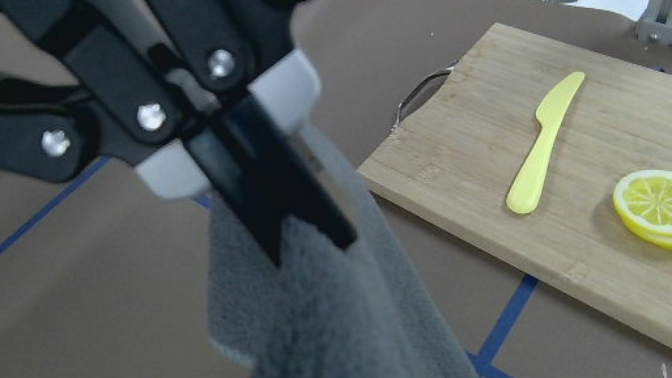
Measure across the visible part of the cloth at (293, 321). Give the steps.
Real size ~ 7.0 cm
Opposite edges: (209, 332), (435, 305)
Size in pixels = sqrt((435 - 209)**2 + (332 - 305)**2) = 228 px
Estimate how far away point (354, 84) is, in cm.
61.7
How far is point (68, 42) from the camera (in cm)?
11.6
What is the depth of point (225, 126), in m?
0.125
